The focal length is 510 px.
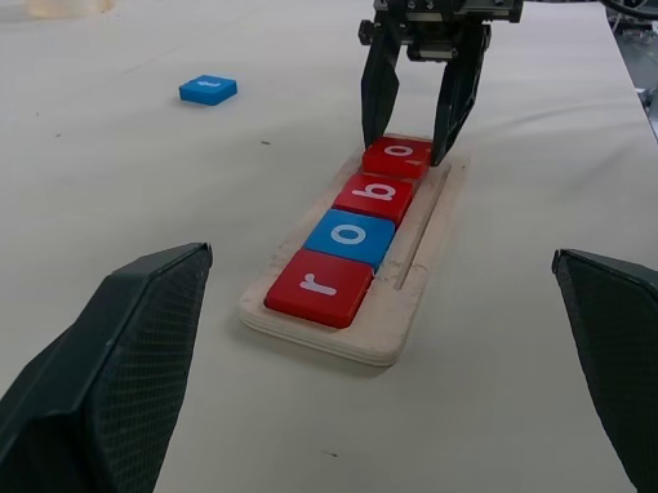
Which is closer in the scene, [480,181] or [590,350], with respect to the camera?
[590,350]

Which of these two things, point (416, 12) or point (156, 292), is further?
point (416, 12)

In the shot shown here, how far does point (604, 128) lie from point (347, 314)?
254 millimetres

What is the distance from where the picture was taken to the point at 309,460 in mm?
139

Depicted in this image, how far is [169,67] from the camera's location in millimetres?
417

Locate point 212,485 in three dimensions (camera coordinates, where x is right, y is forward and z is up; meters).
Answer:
(-0.029, 0.129, -0.060)

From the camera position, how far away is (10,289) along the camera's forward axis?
197mm

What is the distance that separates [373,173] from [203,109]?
0.15 m

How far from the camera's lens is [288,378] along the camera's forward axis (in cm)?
16.4

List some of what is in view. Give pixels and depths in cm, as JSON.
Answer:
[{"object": "wooden tray", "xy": [416, 275], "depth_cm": 19.3}]

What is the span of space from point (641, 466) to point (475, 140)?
245 mm

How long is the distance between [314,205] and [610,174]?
6.60 inches

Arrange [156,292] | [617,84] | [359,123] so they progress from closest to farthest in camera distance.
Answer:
[156,292], [359,123], [617,84]

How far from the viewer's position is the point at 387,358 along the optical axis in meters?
0.16

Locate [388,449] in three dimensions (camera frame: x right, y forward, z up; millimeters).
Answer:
(17, 142, -56)

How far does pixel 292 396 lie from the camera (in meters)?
0.16

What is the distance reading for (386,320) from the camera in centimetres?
17.4

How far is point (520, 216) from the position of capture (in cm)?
23.9
